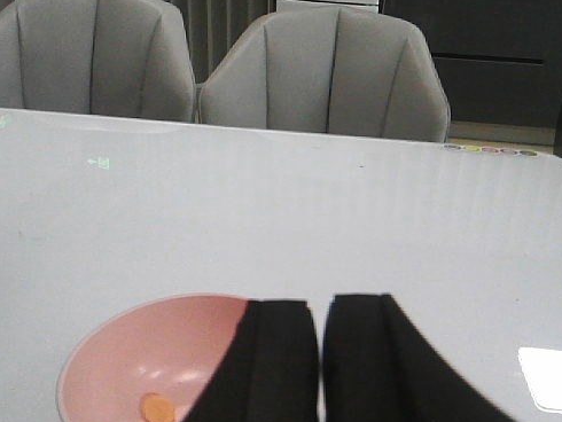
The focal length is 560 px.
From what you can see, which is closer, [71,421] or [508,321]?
[71,421]

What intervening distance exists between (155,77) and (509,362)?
0.899m

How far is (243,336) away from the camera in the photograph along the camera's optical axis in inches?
3.85

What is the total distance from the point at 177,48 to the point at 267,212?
0.615m

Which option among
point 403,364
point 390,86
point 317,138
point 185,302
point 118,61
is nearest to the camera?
point 403,364

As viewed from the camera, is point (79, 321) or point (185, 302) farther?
point (79, 321)

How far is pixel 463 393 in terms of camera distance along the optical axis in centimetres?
7.8

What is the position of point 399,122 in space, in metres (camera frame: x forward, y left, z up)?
(1.054, -0.225, 0.168)

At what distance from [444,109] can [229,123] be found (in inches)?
15.91

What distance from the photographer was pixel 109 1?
1.174 m

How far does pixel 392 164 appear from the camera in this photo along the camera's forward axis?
77.0cm

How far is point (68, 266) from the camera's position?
19.76 inches

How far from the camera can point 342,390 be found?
86 millimetres

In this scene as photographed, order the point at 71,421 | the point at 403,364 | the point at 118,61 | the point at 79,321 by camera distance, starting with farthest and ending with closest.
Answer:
the point at 118,61 > the point at 79,321 > the point at 71,421 > the point at 403,364

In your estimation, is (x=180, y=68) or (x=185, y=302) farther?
(x=180, y=68)

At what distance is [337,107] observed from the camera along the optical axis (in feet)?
3.724

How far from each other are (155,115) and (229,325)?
831 millimetres

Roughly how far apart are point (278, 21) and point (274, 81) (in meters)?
0.124

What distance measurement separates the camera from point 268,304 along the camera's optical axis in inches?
4.35

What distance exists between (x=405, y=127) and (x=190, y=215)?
1.873 feet

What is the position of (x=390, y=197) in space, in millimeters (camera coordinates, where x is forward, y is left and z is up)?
(666, -130, 16)

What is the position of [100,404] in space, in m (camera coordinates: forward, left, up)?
(0.328, 0.100, -0.107)

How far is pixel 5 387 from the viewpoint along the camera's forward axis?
0.374 m
